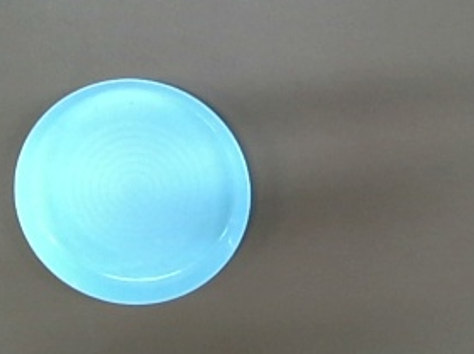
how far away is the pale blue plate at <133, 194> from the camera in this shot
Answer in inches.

Approximately 21.1 in

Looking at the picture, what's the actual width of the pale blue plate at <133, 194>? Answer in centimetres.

Approximately 18.7 cm

